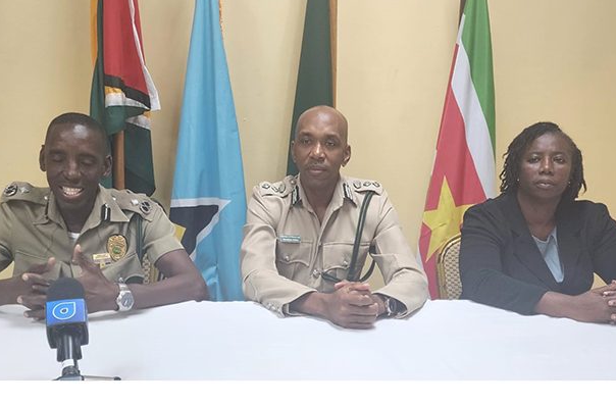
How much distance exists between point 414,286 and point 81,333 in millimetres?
869

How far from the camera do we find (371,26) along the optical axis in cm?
290

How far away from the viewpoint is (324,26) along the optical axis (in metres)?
2.74

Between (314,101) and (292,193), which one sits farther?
(314,101)

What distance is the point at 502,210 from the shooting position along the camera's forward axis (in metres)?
1.94

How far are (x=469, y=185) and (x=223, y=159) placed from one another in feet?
3.53

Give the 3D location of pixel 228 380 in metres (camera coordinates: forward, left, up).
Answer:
(1.19, 0.15, -0.34)

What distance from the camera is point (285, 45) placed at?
289 centimetres

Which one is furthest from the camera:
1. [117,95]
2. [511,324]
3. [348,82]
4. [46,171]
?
[348,82]

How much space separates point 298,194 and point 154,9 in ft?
4.70

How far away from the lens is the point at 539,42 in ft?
9.48

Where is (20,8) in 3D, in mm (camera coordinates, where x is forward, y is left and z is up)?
(2726, 1283, 863)

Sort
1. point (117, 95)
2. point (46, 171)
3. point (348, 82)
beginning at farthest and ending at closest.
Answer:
point (348, 82) → point (117, 95) → point (46, 171)

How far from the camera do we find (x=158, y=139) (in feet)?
9.56

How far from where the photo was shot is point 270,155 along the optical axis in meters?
2.94

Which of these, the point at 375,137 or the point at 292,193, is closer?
the point at 292,193

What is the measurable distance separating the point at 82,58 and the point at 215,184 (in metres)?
0.90

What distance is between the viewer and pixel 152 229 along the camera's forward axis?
73.1 inches

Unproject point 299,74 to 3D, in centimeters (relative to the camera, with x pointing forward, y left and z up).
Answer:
(275, 4, 57)

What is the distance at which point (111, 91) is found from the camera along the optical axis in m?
2.48

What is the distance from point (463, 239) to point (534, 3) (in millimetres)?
1525

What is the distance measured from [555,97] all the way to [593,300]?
161 cm

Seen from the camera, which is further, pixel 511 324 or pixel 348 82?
pixel 348 82
